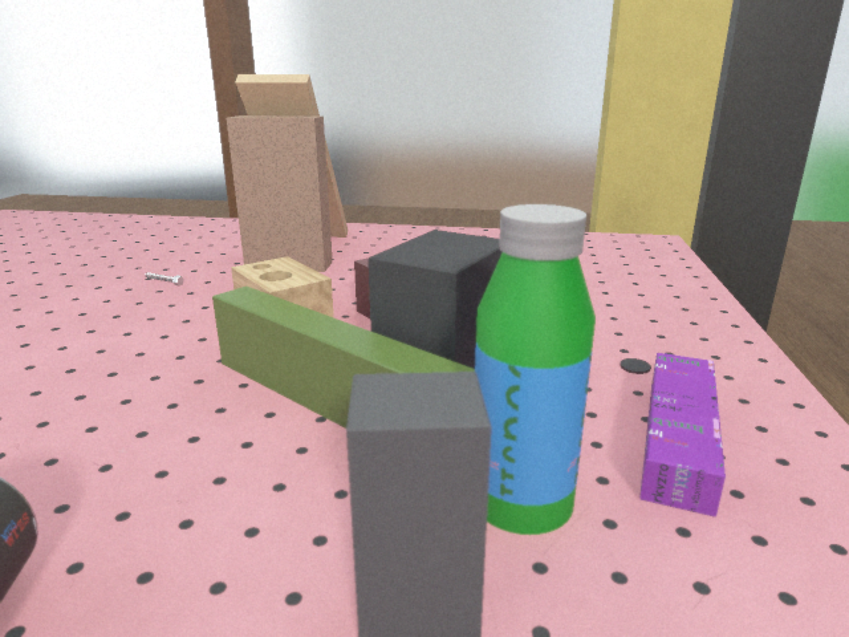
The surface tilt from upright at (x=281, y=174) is 0°.
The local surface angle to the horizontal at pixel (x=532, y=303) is 70°.
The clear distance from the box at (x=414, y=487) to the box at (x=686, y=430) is 8.8 cm.
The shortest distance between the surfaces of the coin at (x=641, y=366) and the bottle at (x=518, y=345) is 12.3 cm.
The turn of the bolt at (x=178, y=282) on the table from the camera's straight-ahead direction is 66°.
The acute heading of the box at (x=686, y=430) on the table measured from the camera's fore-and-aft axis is 22°.
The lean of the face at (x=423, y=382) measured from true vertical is 90°.
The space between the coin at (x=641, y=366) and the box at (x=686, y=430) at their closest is 1.4 cm.
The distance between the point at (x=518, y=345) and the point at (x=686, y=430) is 11.2 cm.
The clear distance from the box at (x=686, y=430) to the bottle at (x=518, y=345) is 2.9 cm.
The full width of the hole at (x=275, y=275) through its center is 2.4 cm.
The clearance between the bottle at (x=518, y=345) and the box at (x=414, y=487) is 2.9 cm.
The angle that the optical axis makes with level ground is 22°.
